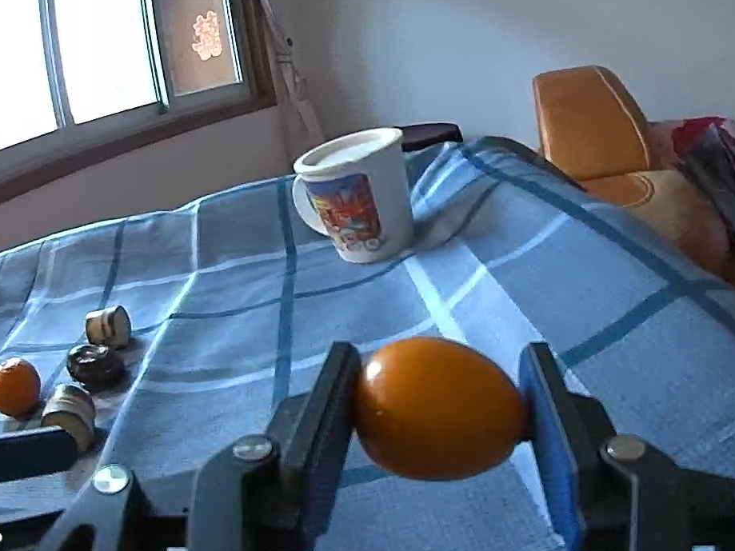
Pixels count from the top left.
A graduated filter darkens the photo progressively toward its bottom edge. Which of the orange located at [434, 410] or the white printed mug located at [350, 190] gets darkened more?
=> the orange
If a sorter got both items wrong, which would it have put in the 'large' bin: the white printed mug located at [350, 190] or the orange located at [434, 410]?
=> the orange
